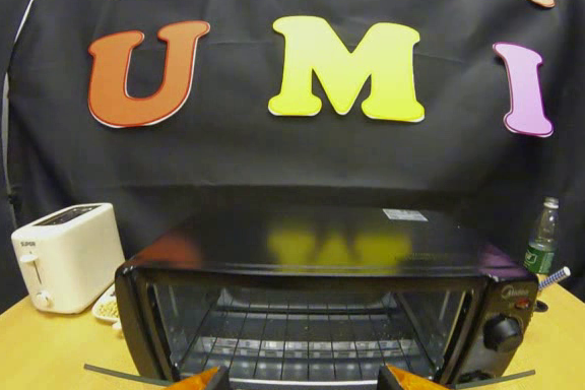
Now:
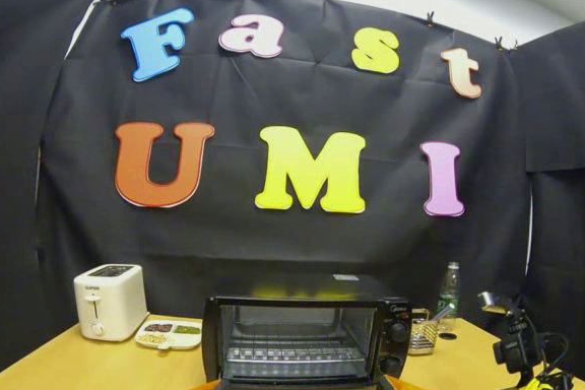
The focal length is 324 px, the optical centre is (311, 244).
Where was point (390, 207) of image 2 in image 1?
[458, 117]
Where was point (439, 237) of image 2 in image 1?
[521, 163]
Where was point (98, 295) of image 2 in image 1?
[35, 252]
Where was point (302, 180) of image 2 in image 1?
[334, 78]
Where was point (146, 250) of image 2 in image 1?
[127, 181]
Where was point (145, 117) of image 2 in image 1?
[124, 26]
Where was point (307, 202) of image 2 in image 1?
[342, 106]
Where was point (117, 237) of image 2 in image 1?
[91, 169]
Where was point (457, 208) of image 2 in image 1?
[545, 127]
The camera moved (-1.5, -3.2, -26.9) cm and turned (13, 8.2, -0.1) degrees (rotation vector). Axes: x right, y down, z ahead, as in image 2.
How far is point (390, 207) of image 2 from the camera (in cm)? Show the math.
Match in image 1: (458, 117)
Lens distortion: too large to triangulate
Estimated depth ≈ 96.9 cm
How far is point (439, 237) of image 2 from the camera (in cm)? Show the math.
Match in image 1: (521, 163)
Lens distortion: too large to triangulate
Estimated depth ≈ 99.8 cm
